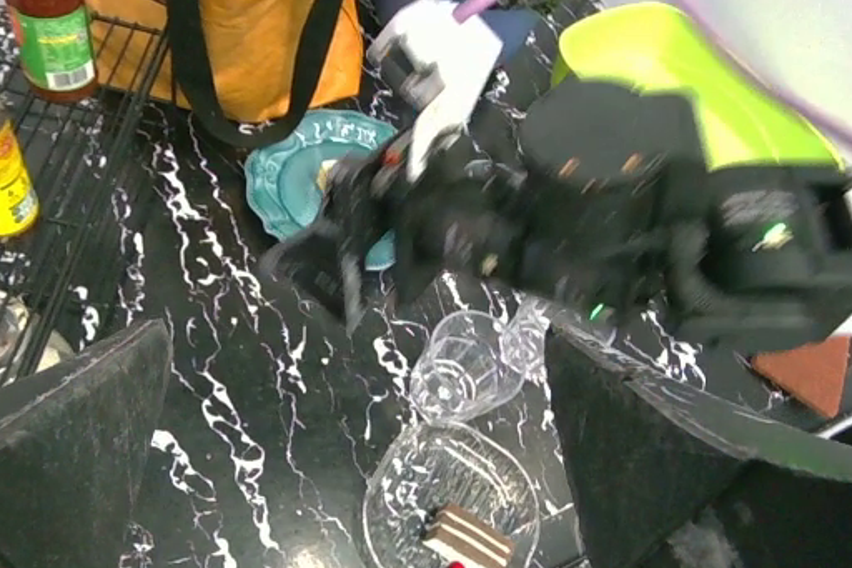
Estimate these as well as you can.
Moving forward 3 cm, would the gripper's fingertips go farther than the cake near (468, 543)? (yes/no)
No

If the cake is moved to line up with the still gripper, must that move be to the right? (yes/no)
No

